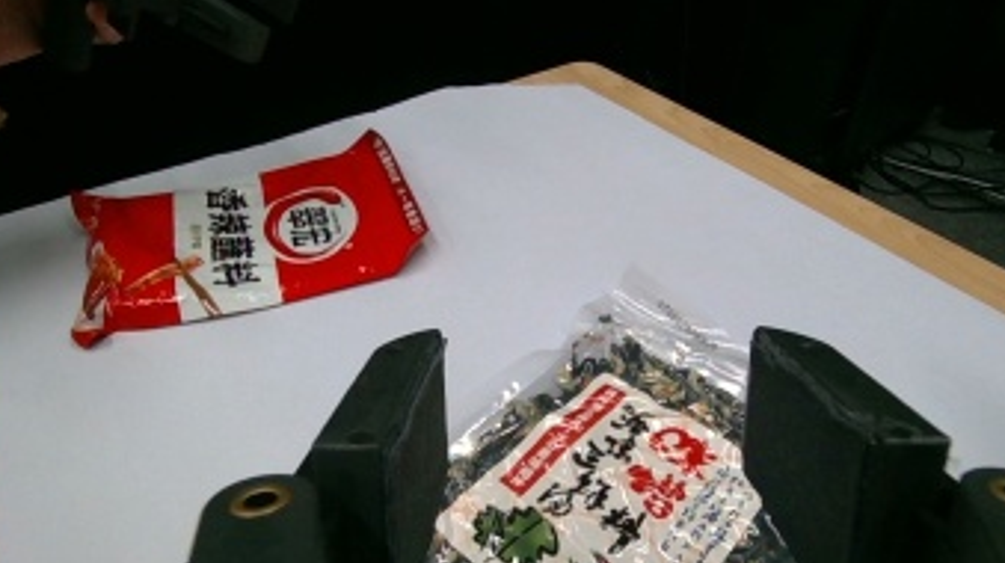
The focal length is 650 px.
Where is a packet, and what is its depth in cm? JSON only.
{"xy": [253, 244], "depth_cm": 43.3}
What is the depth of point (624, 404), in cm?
31.6
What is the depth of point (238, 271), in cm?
41.3
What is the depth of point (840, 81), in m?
1.51
